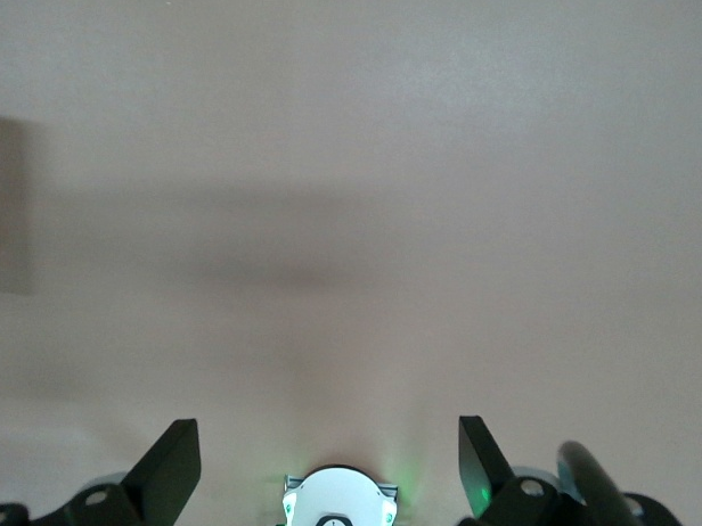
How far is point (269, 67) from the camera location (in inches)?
21.66

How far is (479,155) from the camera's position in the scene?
562mm

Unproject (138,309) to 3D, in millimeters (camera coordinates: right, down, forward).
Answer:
(-317, 69, 661)

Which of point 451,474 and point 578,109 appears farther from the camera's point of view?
point 451,474

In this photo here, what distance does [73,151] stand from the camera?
0.598 m

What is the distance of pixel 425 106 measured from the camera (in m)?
0.550

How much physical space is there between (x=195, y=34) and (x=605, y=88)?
0.509m

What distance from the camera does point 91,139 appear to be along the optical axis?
592 mm

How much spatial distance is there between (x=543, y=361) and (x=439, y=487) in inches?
10.84

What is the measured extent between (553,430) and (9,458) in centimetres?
90.6

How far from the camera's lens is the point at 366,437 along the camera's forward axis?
70.0 centimetres

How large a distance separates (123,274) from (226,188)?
0.680 feet

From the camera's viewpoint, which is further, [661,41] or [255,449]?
[255,449]

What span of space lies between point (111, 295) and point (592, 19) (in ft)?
2.420

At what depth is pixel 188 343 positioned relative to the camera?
26.43 inches

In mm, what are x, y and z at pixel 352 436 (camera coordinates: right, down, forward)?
(3, 277, 701)

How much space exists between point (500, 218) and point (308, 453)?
1.565ft

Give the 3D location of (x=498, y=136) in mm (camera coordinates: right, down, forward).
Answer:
(187, -161, 554)

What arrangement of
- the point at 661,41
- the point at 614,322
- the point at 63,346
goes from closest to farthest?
the point at 661,41 → the point at 614,322 → the point at 63,346

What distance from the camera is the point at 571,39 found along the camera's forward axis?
517mm

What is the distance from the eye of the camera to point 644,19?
50.6cm

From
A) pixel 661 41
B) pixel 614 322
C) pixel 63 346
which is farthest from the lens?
pixel 63 346
